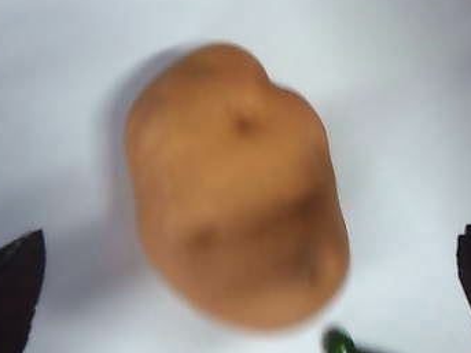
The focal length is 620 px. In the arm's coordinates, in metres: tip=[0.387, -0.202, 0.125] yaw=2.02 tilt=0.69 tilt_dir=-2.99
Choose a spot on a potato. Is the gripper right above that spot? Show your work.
Potato: pixel (235, 184)
Spot straight below the gripper: (217, 265)
Gap right in the picture ≈ 0.004 m
Gap up in the picture ≈ 0.022 m
Picture right, in the arm's axes = (cos(yaw), sin(yaw)) = (cos(2.02), sin(2.02)) = (-0.434, 0.901)
Picture up, in the arm's axes = (-sin(yaw), cos(yaw)) = (-0.901, -0.434)
Move = gap right * picture right + gap up * picture up = 0.004 * (-0.434, 0.901) + 0.022 * (-0.901, -0.434) = (-0.022, -0.006) m
New position = tip + move = (0.387, -0.202) + (-0.022, -0.006) = (0.365, -0.208) m
Length of the move = sqrt((-0.022)^2 + (-0.006)^2) = 0.023 m
Lined up (within 0.02 m)? 0.023 >= 0.02, so no
